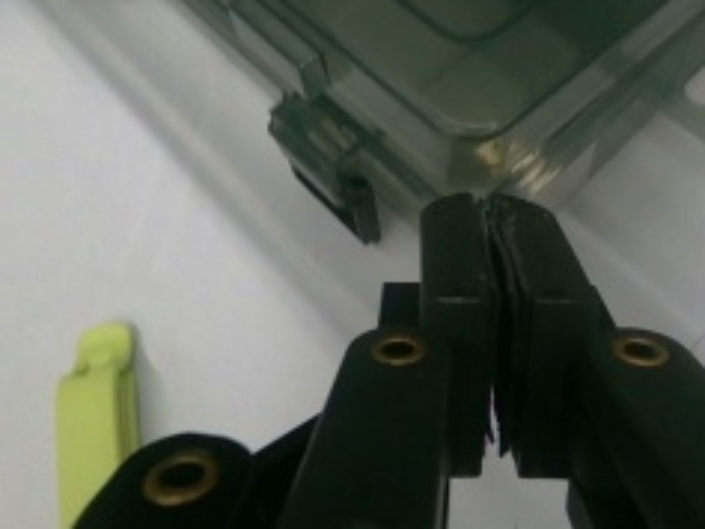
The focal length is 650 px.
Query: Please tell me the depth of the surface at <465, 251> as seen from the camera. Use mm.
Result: 84 mm
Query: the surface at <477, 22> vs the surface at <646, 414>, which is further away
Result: The surface at <477, 22>
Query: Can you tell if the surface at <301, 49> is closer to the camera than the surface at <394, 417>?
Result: No
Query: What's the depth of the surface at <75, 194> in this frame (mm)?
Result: 178 mm
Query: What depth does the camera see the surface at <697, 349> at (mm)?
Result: 128 mm
